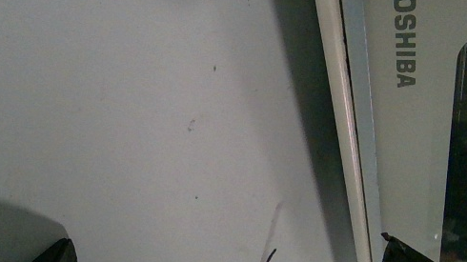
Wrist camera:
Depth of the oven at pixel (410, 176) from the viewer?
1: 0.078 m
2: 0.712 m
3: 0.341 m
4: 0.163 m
4
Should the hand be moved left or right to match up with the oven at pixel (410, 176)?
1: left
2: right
2
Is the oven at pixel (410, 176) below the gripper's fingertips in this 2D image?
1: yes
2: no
2
